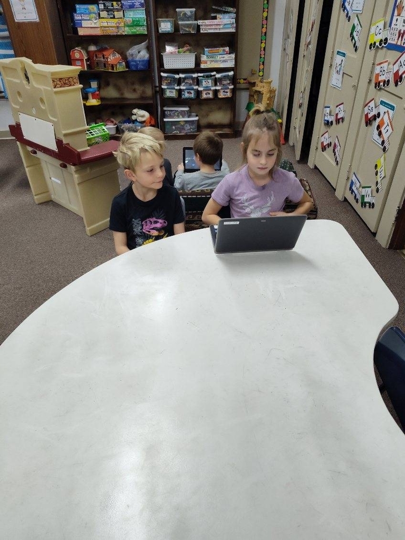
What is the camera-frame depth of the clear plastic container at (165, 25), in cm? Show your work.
Edge pixels: (157, 26), (174, 26)
True size parallel to the image plane ≈ 17.6 cm
Apparent size = 174 - 157 = 17 px
Focal length ≈ 370 px
Distance from the camera = focal length × true size / apparent size = 370 × 17.6 / 17 = 383.1 cm
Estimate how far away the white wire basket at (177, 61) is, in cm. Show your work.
Edge pixels: (162, 61), (195, 61)
True size parallel to the image plane ≈ 36.9 cm
Apparent size = 195 - 162 = 33 px
Distance from the camera = focal length × true size / apparent size = 370 × 36.9 / 33 = 413.7 cm
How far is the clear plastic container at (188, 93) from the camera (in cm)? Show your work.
Edge pixels: (180, 92), (197, 92)
True size parallel to the image plane ≈ 19.9 cm
Apparent size = 197 - 180 = 17 px
Distance from the camera = focal length × true size / apparent size = 370 × 19.9 / 17 = 433.1 cm
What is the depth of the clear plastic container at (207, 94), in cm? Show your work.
Edge pixels: (198, 93), (215, 93)
True size parallel to the image plane ≈ 19.2 cm
Apparent size = 215 - 198 = 17 px
Distance from the camera = focal length × true size / apparent size = 370 × 19.2 / 17 = 417.9 cm
